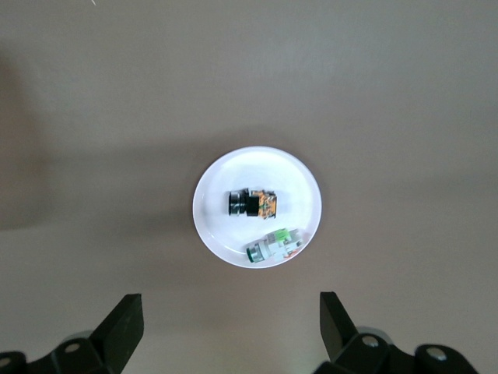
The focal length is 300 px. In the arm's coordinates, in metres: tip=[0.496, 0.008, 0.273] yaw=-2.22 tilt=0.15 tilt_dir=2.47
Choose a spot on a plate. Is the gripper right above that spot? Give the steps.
Plate: at (253, 167)
Where the gripper would land: (241, 178)
Offset right in the image ≈ 0.016 m
Offset up in the image ≈ 0.015 m
Image right, in the arm's axes = (cos(yaw), sin(yaw)) = (cos(-2.22), sin(-2.22)) = (-0.605, -0.797)
Image up, in the arm's axes = (-sin(yaw), cos(yaw)) = (0.797, -0.605)
Move = offset right · image right + offset up · image up = 0.016 · (-0.605, -0.797) + 0.015 · (0.797, -0.605) = (0.002, -0.022) m
Goal = tip + move = (0.496, 0.008) + (0.002, -0.022) = (0.498, -0.014) m
Length of the move = √(0.002² + (-0.022)²) = 0.022 m
Lined up (within 0.02 m)? 0.022 ≥ 0.02, so no
